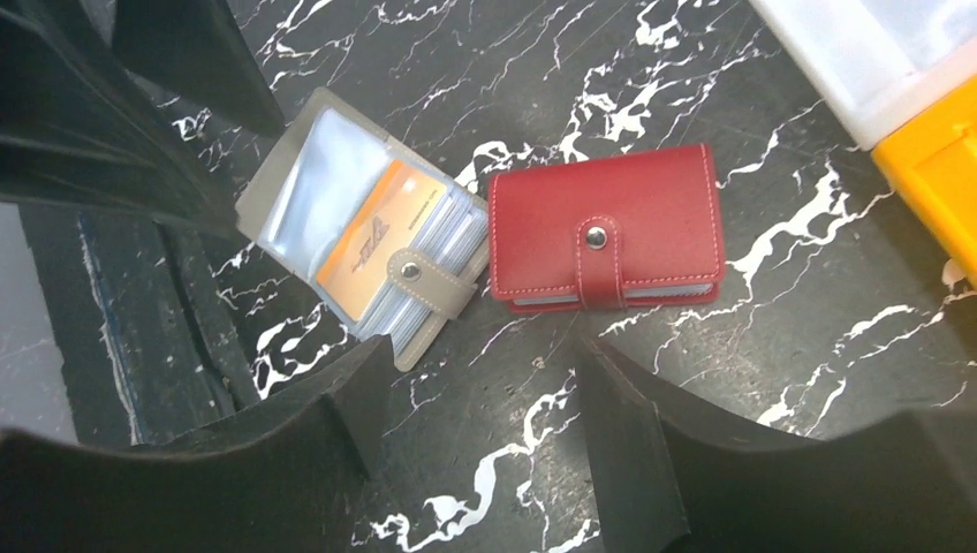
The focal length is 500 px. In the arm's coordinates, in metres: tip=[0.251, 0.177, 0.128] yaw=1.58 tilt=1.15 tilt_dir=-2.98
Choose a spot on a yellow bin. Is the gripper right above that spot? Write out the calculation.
Yellow bin: pixel (924, 156)
Where the gripper would land: (557, 372)
Offset right in the image ≈ 0.152 m
Offset up in the image ≈ 0.072 m
Image right, in the arm's axes = (cos(yaw), sin(yaw)) = (cos(1.58), sin(1.58)) = (-0.009, 1.000)
Image up, in the arm's axes = (-sin(yaw), cos(yaw)) = (-1.000, -0.009)
Move = offset right × image right + offset up × image up = 0.152 × (-0.009, 1.000) + 0.072 × (-1.000, -0.009) = (-0.073, 0.151) m
Goal = tip + move = (0.251, 0.177) + (-0.073, 0.151) = (0.178, 0.328) m
Distance to move = √((-0.073)² + 0.151²) = 0.168 m
Lined up (within 0.02 m)? 0.168 ≥ 0.02, so no
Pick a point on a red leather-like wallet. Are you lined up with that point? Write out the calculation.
Red leather-like wallet: pixel (605, 227)
Where the gripper would land: (557, 372)
Offset right in the image ≈ 0.033 m
Offset up in the image ≈ 0.060 m
Image right, in the arm's axes = (cos(yaw), sin(yaw)) = (cos(1.58), sin(1.58)) = (-0.009, 1.000)
Image up, in the arm's axes = (-sin(yaw), cos(yaw)) = (-1.000, -0.009)
Move = offset right × image right + offset up × image up = 0.033 × (-0.009, 1.000) + 0.060 × (-1.000, -0.009) = (-0.060, 0.032) m
Goal = tip + move = (0.251, 0.177) + (-0.060, 0.032) = (0.191, 0.209) m
Distance to move = √((-0.060)² + 0.032²) = 0.068 m
Lined up (within 0.02 m)? 0.068 ≥ 0.02, so no
